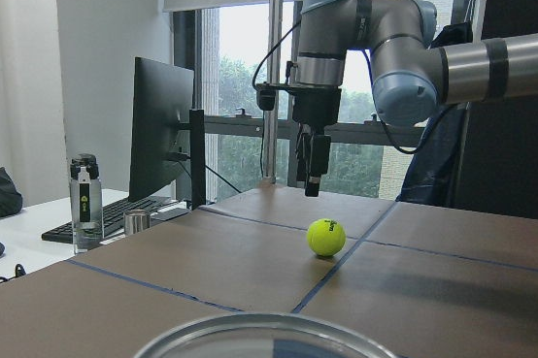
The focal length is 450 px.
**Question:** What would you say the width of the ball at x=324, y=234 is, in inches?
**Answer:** That'd be about 2.5 in.

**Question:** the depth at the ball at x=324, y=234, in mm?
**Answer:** Its depth is about 779 mm.

